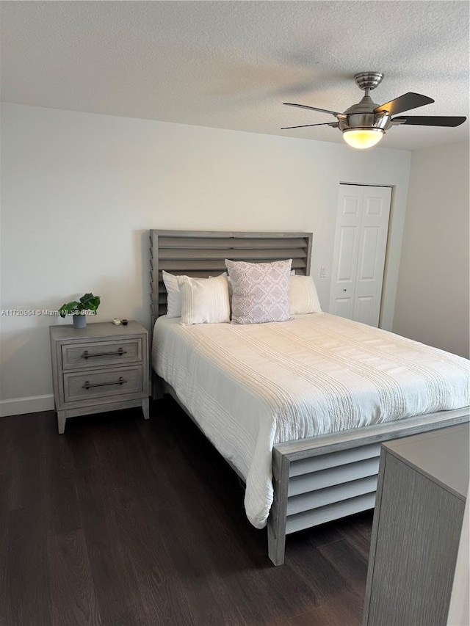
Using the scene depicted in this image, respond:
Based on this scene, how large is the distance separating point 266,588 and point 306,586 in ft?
0.58

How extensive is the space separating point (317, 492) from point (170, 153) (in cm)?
285

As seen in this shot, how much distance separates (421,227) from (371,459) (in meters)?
3.24

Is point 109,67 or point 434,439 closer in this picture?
point 434,439

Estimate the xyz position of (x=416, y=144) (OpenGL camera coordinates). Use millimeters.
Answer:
(1807, 1672, -4355)

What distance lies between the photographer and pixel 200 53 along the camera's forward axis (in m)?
2.11

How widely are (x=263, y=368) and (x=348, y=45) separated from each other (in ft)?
5.34

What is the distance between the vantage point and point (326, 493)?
217cm

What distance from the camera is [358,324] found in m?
3.67

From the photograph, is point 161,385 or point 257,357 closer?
point 257,357

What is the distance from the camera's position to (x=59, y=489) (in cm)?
256

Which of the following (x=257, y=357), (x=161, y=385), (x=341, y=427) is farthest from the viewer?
(x=161, y=385)

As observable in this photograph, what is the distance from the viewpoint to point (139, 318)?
3832mm

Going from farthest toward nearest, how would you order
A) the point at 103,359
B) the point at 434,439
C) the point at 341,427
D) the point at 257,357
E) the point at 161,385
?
1. the point at 161,385
2. the point at 103,359
3. the point at 257,357
4. the point at 341,427
5. the point at 434,439

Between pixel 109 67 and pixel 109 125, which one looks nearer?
pixel 109 67

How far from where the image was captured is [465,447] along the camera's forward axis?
1269 mm

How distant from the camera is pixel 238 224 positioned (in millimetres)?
4086

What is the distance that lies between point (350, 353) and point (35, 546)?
6.68ft

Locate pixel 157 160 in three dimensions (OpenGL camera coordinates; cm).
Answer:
(-64, 127, -364)

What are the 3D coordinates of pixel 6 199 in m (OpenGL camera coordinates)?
(-1.68, 0.83, -3.21)

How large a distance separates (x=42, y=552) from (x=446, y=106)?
3.51 m

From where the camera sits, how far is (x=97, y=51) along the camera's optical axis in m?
2.11

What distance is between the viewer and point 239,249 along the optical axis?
4.06 metres
